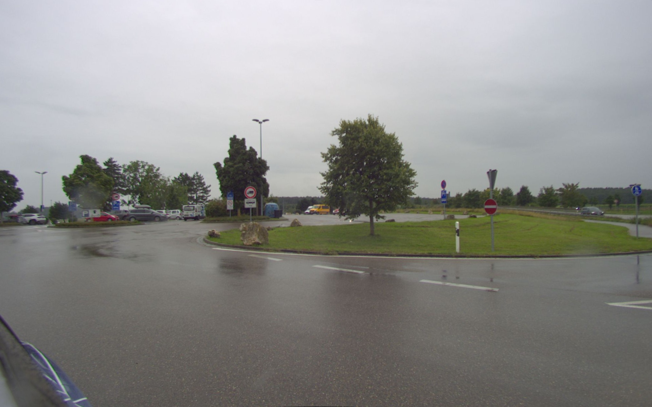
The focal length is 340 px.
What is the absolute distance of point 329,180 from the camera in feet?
51.3

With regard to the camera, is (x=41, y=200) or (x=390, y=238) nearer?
(x=390, y=238)

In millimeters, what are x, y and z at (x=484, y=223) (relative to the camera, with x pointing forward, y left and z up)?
(22880, -11029, -1386)

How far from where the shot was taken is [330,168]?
15.5 meters

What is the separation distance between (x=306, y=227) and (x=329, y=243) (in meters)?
5.71

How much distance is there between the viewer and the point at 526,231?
66.0ft

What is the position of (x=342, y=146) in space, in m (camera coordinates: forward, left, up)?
(17.68, -1.12, 2.83)

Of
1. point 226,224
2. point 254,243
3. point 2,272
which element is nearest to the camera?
point 2,272

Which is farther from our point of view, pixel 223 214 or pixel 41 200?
pixel 41 200

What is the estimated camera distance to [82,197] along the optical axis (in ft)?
103

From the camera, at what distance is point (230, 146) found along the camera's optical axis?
31.9 metres

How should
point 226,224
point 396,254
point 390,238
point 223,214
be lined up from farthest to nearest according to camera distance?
point 223,214 → point 226,224 → point 390,238 → point 396,254

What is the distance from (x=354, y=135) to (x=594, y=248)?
11218 millimetres

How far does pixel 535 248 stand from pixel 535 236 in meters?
4.92

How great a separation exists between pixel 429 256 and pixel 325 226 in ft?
31.6

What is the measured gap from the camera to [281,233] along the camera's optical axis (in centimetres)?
1801

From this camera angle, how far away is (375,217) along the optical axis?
1471cm

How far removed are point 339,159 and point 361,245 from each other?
162 inches

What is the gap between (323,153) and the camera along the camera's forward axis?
1610 cm

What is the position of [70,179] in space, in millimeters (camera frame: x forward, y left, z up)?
(30991, 22901, 2030)

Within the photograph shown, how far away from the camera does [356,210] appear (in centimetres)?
1496

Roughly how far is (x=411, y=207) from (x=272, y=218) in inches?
917

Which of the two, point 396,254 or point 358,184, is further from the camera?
point 358,184
